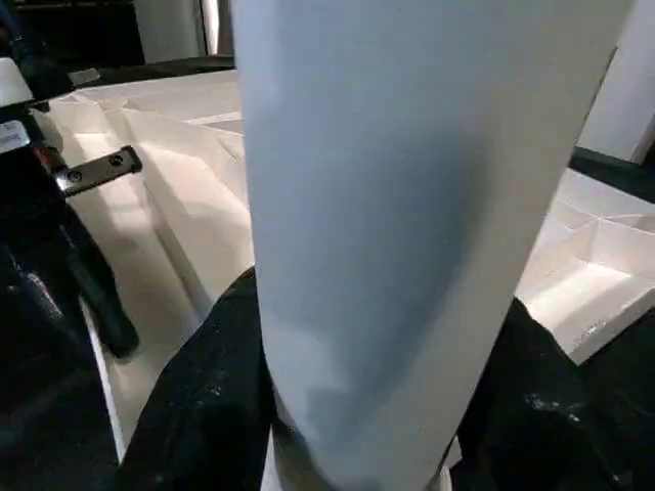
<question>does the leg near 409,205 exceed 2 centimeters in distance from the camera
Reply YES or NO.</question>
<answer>YES</answer>
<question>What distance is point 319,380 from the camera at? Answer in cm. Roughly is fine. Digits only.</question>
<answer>7</answer>
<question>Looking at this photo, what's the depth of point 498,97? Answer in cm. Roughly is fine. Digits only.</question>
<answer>4</answer>
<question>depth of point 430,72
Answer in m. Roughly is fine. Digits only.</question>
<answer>0.04</answer>
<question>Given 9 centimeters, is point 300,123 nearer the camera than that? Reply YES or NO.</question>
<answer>YES</answer>
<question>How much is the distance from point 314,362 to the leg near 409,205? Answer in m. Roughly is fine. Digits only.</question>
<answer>0.03</answer>
